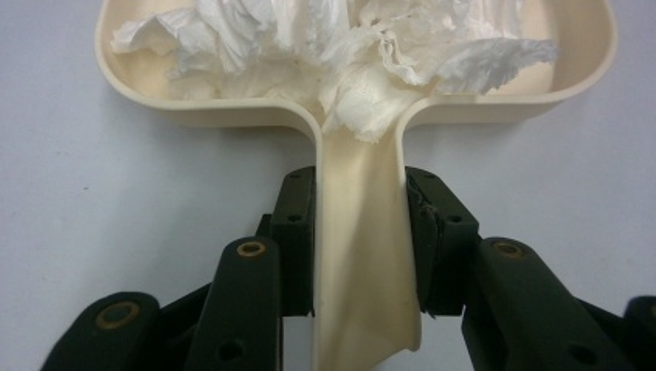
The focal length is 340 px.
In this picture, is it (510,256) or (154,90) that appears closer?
(510,256)

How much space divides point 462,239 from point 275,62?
0.068 meters

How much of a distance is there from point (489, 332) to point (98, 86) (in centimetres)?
16.4

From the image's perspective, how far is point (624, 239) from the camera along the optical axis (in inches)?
5.04

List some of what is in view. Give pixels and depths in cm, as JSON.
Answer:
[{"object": "paper", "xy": [348, 52], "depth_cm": 9.4}, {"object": "dustpan handle", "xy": [363, 255], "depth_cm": 9.2}]

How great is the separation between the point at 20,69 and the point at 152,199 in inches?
3.25

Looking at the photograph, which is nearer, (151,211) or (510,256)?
(510,256)

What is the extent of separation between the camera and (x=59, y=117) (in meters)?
0.138

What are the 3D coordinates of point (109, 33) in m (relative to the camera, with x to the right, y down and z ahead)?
(-0.066, -0.046, 0.101)

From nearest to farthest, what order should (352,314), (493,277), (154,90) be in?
(493,277) → (352,314) → (154,90)

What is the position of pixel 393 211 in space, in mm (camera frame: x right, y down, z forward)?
(18, 7, 91)

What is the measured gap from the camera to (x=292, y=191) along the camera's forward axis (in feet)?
0.279

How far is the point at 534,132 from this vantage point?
0.444ft

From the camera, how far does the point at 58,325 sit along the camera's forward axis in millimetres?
124

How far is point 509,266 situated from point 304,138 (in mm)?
90

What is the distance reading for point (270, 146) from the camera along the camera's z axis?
0.135 m

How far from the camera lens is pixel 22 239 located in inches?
5.11

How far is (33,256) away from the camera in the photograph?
0.422 feet
